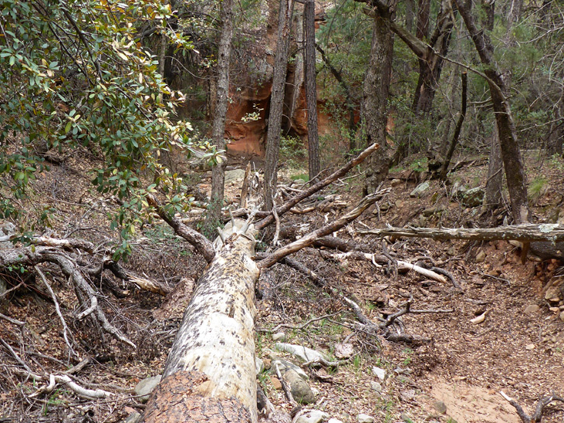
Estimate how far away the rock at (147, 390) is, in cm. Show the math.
Edge pixels: (160, 374), (141, 402)
Actual size ≈ 23.7 cm
Size in the image = sqrt((160 - 141)^2 + (402 - 374)^2) = 34 px
Focal length ≈ 490 px
Distance from the camera = focal length * actual size / size in the image = 490 * 23.7 / 34 = 341.6 cm
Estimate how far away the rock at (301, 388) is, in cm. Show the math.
Edge pixels: (287, 369), (309, 403)
Actual size ≈ 32.7 cm
Size in the image = sqrt((309 - 287)^2 + (403 - 369)^2) = 40 px
Distance from the camera = focal length * actual size / size in the image = 490 * 32.7 / 40 = 400.6 cm
